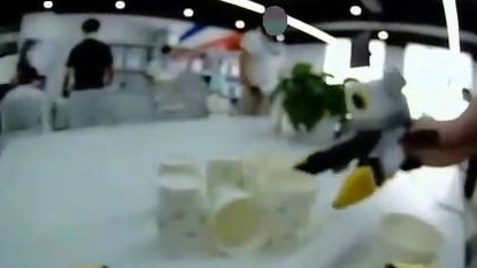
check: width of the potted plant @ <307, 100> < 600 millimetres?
yes
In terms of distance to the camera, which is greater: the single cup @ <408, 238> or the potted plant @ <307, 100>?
the potted plant
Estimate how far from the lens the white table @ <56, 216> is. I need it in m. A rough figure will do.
0.29 metres
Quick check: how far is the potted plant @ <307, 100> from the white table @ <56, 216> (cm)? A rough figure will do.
82 centimetres
